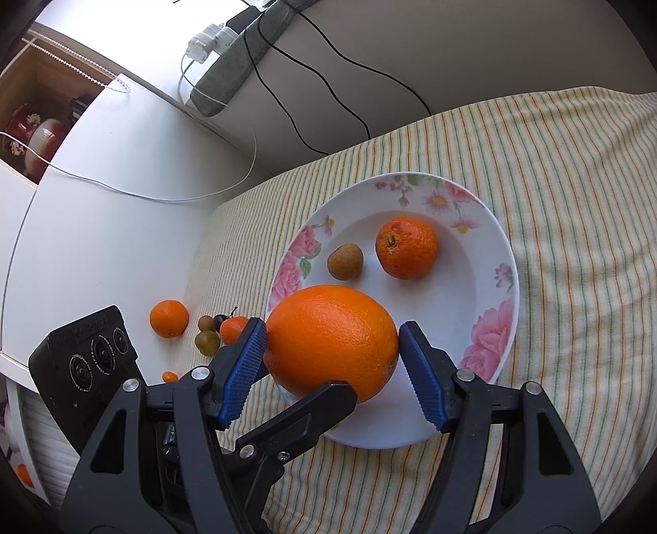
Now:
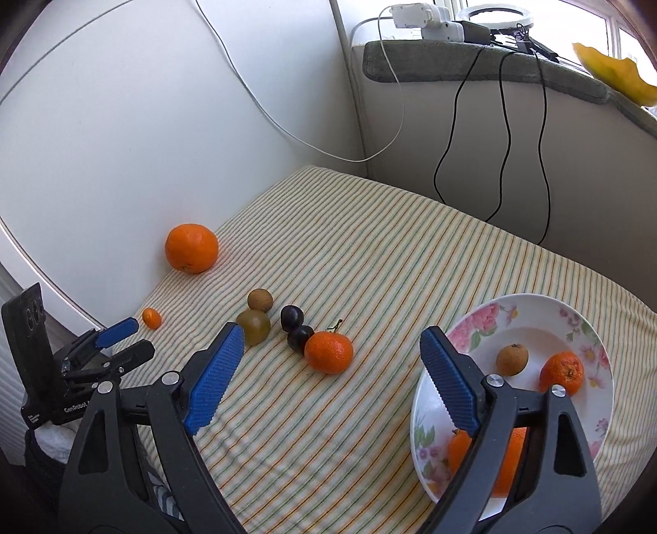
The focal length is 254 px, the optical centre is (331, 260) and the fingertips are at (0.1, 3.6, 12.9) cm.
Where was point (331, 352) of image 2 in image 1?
[230, 331]
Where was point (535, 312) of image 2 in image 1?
[351, 206]
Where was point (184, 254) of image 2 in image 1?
[163, 325]
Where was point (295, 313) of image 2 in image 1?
[220, 319]
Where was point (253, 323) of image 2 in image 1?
[203, 340]
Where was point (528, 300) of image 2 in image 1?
[336, 202]
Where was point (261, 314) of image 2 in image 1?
[207, 332]
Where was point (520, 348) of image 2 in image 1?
[342, 248]
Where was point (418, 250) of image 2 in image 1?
[276, 220]
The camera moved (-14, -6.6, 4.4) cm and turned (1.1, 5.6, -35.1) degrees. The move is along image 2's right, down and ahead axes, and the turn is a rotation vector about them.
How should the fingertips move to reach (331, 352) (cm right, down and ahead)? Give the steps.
Same point in image 1: (230, 331)
Lens distortion: too large to triangulate
Depth by eye ≈ 16.7 cm
Right of the camera ≈ 0.0 cm
Down from the camera ≈ 6.4 cm
From the fingertips = (right, down, depth) − fingertips = (0.0, 6.4, 16.7) − (0.1, 3.6, 12.9) = (-0.1, 2.8, 3.8) cm
Between the fingers? no
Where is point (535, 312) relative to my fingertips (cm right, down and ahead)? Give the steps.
Same point in image 1: (351, 206)
Lens distortion: too large to triangulate
Depth by eye ≈ 14.2 cm
Right of the camera ≈ 15.5 cm
Down from the camera ≈ 3.9 cm
From the fingertips = (right, down, depth) − fingertips = (15.5, 3.9, 14.2) − (0.1, 3.6, 12.9) = (15.4, 0.3, 1.3) cm
Between the fingers? no
